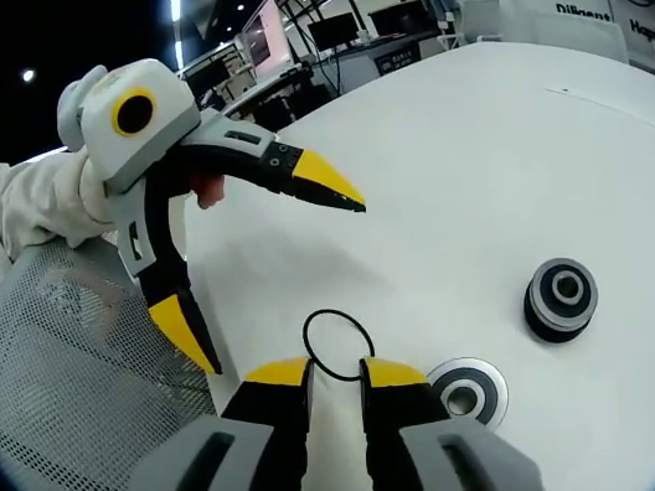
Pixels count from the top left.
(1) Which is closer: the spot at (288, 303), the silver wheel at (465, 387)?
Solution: the silver wheel at (465, 387)
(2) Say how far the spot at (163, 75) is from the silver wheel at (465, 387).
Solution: 21.5 cm
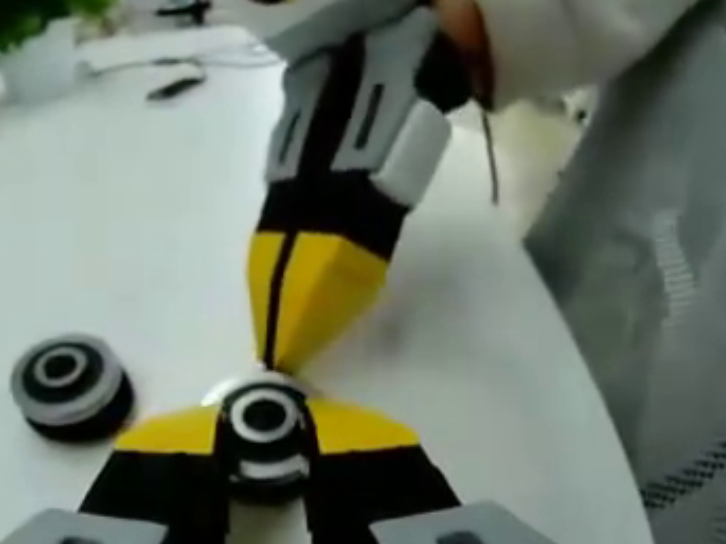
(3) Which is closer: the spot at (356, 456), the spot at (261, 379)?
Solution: the spot at (356, 456)
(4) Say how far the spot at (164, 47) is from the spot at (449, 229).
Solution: 106.3 cm
